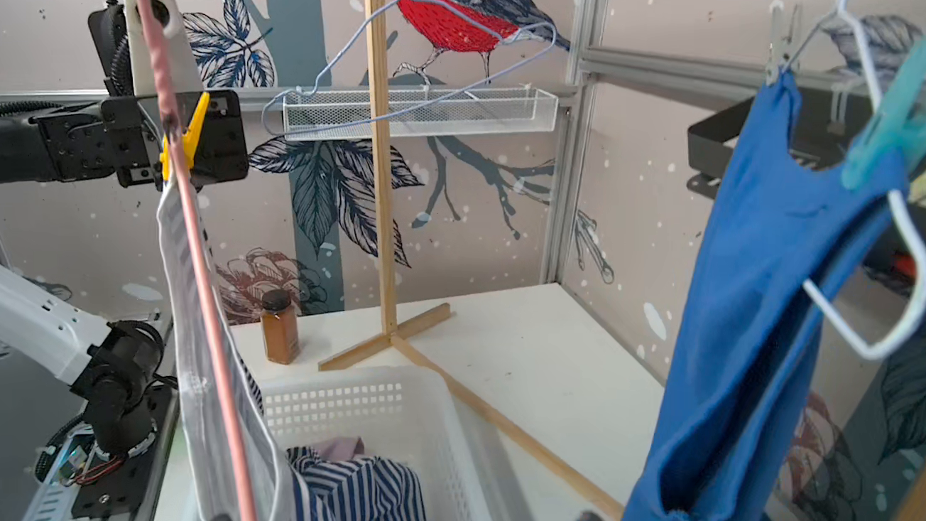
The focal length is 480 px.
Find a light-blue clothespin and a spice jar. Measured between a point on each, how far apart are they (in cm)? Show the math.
Light-blue clothespin: pixel (902, 133), depth ≈ 18.4 cm
Spice jar: pixel (278, 310), depth ≈ 73.5 cm
Difference across the image ≈ 39.9 cm
Depth difference = 73.5 − 18.4 = 55.1 cm
Straight-line distance = √(difference across the image² + depth difference²) = √(39.9² + 55.1²) = 68.0 cm
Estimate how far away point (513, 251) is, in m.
1.02
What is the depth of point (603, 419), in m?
0.67
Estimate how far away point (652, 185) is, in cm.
78.0
